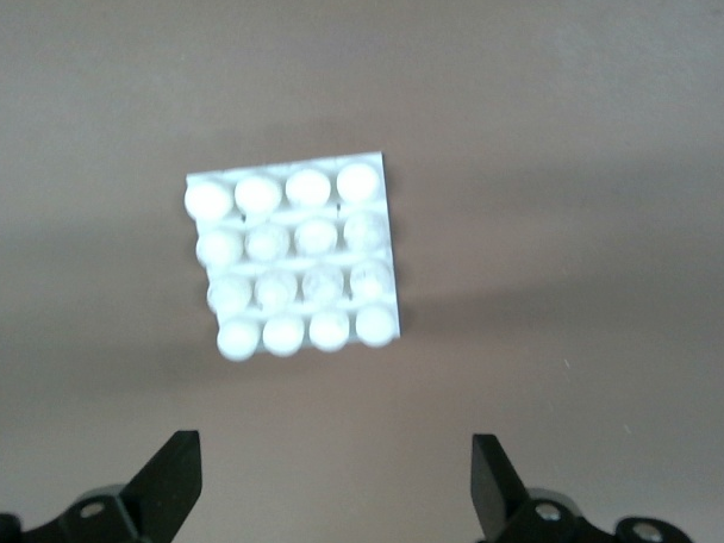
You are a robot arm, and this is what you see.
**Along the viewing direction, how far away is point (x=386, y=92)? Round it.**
Approximately 29 cm.

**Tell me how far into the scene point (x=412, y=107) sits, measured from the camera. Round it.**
Approximately 29 cm.

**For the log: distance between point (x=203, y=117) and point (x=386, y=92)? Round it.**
Approximately 12 cm.

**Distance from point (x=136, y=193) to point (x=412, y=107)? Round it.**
Approximately 19 cm.

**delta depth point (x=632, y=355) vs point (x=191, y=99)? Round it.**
Approximately 5 cm.

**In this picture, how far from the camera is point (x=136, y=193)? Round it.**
Approximately 31 cm.

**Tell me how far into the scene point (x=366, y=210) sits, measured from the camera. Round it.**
Approximately 30 cm.

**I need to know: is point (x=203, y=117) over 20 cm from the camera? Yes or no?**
Yes.

